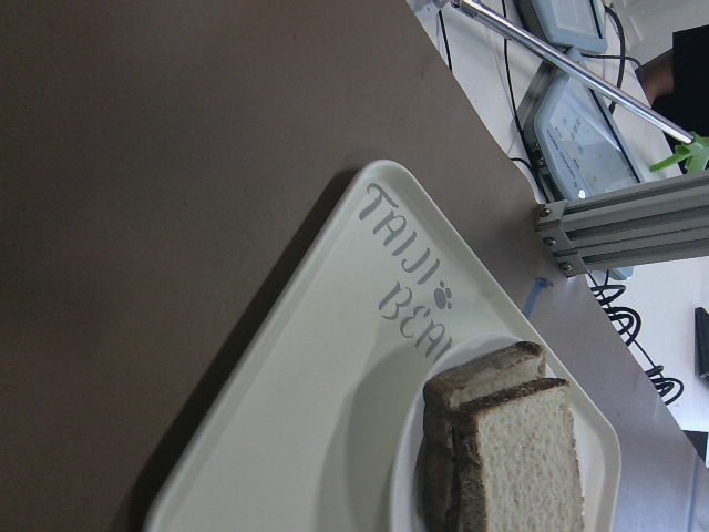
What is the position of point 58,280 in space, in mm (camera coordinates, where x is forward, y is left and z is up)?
(204, 118, -5)

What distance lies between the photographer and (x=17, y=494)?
186 millimetres

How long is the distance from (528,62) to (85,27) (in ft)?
2.06

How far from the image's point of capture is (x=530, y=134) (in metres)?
0.66

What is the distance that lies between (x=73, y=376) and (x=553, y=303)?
38.1cm

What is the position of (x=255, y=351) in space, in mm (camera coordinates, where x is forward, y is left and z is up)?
(252, 49, -40)

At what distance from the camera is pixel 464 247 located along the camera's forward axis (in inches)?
14.47

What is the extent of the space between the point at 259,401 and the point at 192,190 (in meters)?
0.11

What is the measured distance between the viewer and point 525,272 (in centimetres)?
43.3

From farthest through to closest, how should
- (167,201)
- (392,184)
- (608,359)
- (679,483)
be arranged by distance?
1. (679,483)
2. (608,359)
3. (392,184)
4. (167,201)

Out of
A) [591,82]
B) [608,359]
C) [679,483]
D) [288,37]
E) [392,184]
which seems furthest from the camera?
[591,82]

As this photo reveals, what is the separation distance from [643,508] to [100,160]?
1.882 ft

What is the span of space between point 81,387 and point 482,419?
193mm

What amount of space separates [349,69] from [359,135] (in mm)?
44

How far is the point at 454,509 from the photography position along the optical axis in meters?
0.28

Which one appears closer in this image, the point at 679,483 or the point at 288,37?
the point at 288,37

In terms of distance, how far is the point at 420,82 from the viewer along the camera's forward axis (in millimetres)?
375

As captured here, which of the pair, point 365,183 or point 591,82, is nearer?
point 365,183

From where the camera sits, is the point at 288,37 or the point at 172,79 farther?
the point at 288,37

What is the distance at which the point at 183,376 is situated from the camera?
23.1cm

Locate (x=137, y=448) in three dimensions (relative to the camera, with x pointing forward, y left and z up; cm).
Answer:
(21.4, 9.0, -7.5)

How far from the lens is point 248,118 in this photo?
272mm

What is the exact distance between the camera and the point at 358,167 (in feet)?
1.05
